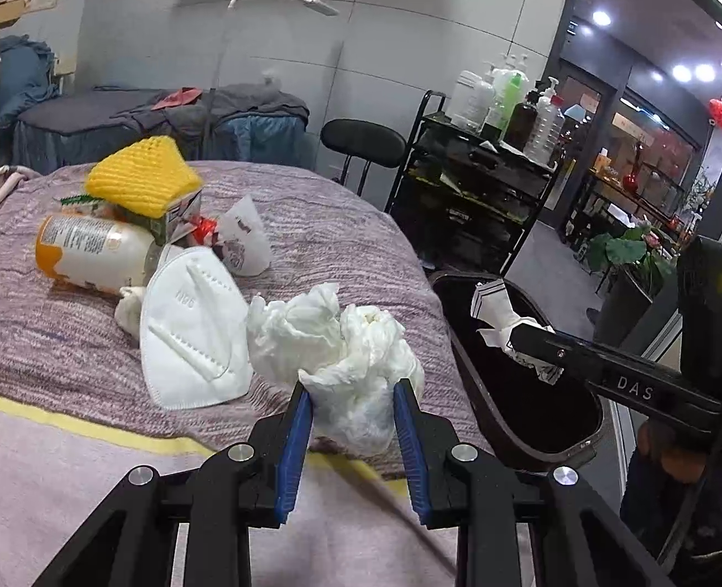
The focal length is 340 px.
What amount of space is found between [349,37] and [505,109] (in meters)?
0.718

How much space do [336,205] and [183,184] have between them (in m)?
0.203

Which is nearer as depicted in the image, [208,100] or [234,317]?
[234,317]

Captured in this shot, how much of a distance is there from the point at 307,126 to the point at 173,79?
876 millimetres

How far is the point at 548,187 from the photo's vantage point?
2.165 feet

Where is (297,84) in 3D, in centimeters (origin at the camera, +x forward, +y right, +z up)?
(117.4, -25.2, 84.9)

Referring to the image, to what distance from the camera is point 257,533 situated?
0.393ft

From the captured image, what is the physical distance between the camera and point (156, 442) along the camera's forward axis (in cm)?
15.1

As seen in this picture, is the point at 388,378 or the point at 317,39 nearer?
the point at 388,378

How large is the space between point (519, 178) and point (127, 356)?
77.0 cm

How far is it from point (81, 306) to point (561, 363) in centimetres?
35.0

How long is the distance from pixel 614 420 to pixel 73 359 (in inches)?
72.00

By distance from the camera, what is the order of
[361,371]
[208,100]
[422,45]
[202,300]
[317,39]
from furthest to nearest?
[317,39] → [422,45] → [208,100] → [202,300] → [361,371]

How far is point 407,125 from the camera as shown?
1130mm

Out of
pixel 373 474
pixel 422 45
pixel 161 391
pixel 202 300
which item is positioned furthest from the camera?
pixel 422 45

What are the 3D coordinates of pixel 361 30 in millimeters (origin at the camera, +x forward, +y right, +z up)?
(985, 6, 980)

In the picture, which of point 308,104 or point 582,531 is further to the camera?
point 308,104

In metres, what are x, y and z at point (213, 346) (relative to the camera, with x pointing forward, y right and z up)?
(0.219, -0.103, -0.036)

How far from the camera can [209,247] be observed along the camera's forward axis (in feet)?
0.961

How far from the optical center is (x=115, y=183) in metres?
0.210

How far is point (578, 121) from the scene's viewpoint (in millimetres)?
3105

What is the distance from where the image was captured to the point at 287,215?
1.202ft

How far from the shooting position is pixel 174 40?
1.195 meters
